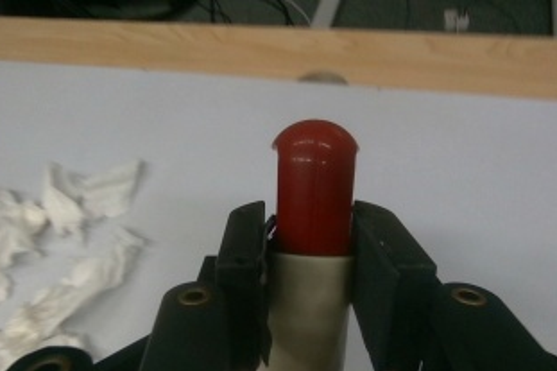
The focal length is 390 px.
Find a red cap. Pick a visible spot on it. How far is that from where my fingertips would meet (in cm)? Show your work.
Where the fingertips would meet: pixel (300, 237), depth ≈ 11.2 cm
Red cap: pixel (316, 147), depth ≈ 8.4 cm
Forward = object depth - fingertip depth = 8.4 - 11.2 = -2.8 cm
Right of the fingertips ≈ 0.1 cm
Down from the fingertips ≈ -2.1 cm
Straight-line distance = √(forward² + right² + down²) = √((-2.8)² + 0.1² + (-2.1)²) = 3.5 cm
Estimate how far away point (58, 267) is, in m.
0.246
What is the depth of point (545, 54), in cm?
31.8
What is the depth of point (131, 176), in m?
0.270
